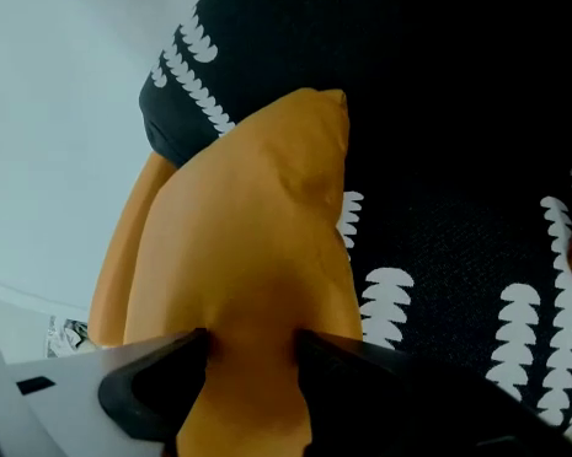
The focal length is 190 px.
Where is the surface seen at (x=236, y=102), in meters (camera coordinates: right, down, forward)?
(-0.070, -0.203, 0.259)

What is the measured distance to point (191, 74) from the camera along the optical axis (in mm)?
230

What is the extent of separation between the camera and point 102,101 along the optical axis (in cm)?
34.4

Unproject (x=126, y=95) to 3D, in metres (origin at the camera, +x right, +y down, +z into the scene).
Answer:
(-0.419, -0.390, 0.337)

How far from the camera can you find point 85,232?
2.340 feet

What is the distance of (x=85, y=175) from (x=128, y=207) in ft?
2.696

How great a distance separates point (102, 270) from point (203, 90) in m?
0.493

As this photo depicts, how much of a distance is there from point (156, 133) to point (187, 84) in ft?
0.666

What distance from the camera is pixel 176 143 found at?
378mm

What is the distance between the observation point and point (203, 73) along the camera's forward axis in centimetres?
22.5

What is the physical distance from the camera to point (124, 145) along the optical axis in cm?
55.2

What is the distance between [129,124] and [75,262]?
3.136ft

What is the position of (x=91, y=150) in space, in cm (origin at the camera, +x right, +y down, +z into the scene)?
(-93.0, -42.1, 57.7)

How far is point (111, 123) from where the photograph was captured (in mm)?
439

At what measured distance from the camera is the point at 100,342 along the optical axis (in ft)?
0.919

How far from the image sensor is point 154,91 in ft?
0.918
